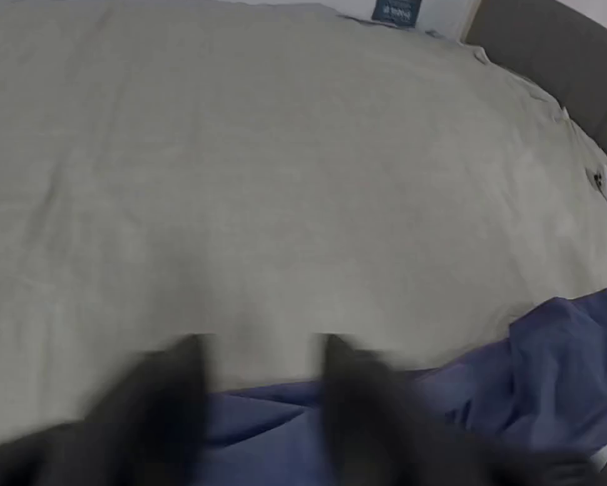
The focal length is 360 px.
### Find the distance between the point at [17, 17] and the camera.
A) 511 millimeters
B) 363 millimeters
A

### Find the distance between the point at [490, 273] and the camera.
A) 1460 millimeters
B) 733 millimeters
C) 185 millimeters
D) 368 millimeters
D

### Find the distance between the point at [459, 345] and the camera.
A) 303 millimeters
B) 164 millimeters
A

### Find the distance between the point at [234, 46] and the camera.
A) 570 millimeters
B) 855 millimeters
A

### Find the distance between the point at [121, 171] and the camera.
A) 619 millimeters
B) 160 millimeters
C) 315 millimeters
C

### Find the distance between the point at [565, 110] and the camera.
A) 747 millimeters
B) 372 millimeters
A

